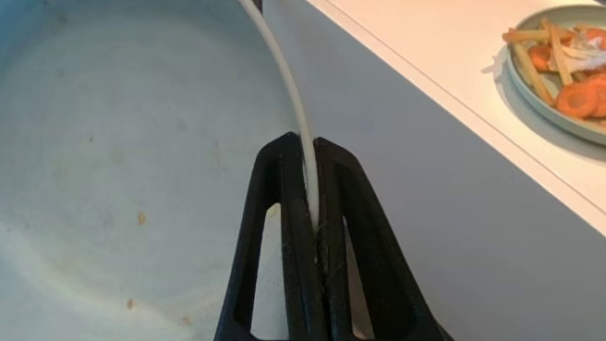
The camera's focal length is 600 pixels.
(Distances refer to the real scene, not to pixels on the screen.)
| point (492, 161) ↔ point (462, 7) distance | 21.5 centimetres |
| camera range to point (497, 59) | 62.0 centimetres |
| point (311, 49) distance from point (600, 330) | 41.7 centimetres |
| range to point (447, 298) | 71.6 centimetres |
